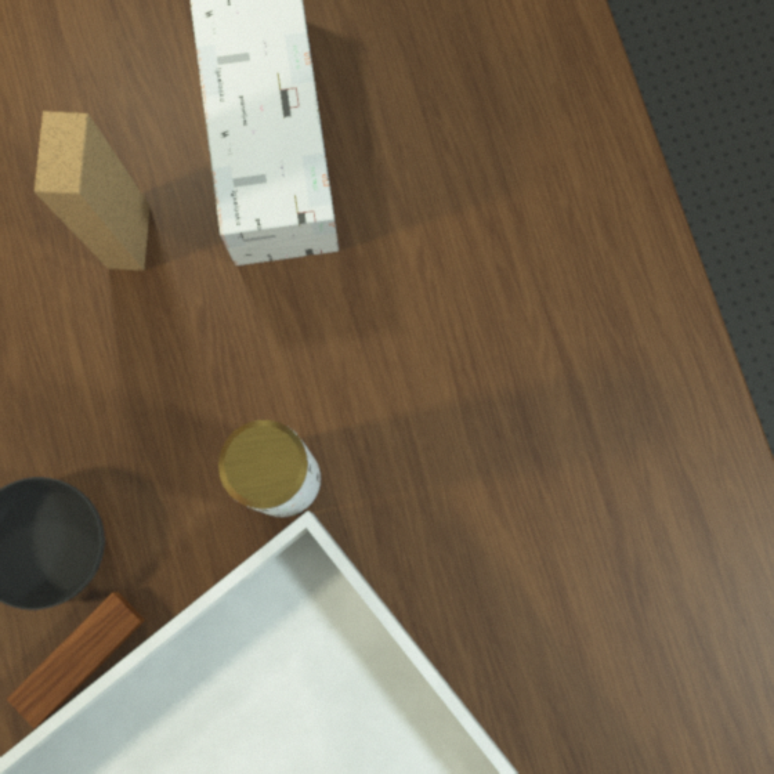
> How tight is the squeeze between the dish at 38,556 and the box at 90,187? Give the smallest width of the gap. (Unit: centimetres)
~15.8 centimeters
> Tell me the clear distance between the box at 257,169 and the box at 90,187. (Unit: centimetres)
~5.7 centimeters
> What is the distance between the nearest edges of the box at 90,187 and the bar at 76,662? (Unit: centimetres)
~23.2 centimeters
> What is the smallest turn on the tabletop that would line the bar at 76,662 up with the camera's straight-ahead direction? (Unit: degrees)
~43°
